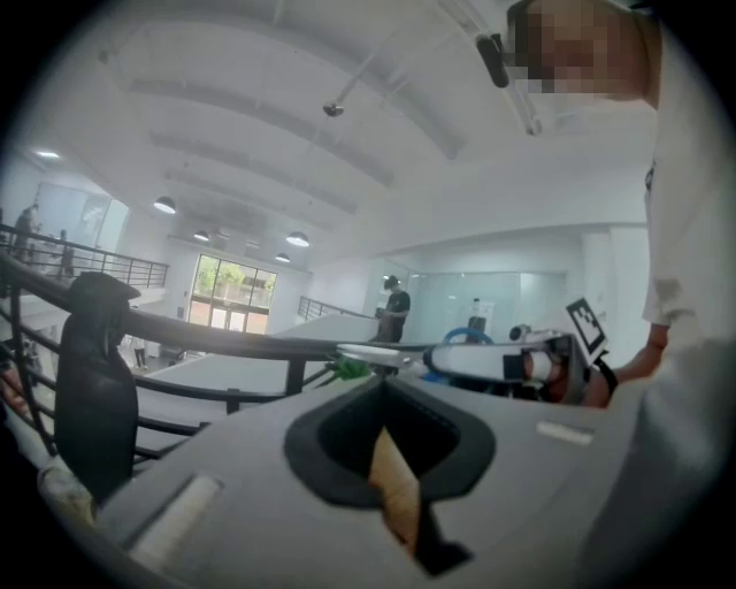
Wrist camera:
[INFO] the point at (224, 305) depth (from camera) (m): 5.35
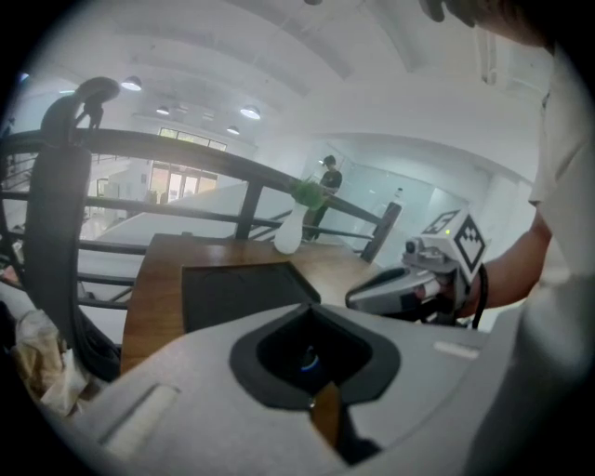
[INFO] the point at (381, 153) depth (from camera) (m): 3.51
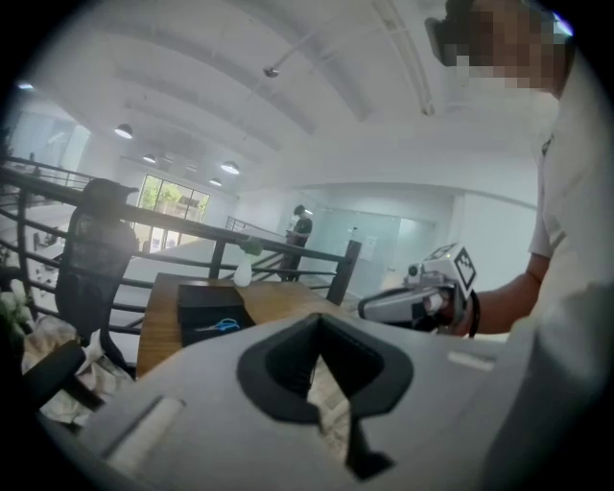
[INFO] the point at (275, 277) depth (from camera) (m): 3.01
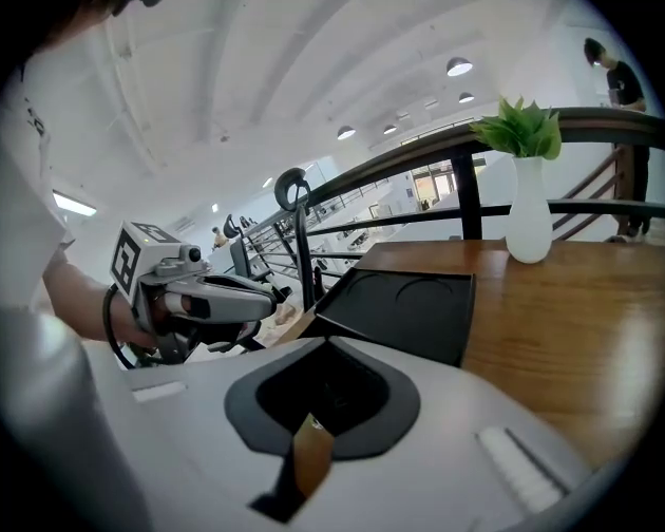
[INFO] the point at (202, 143) depth (from camera) (m): 2.63
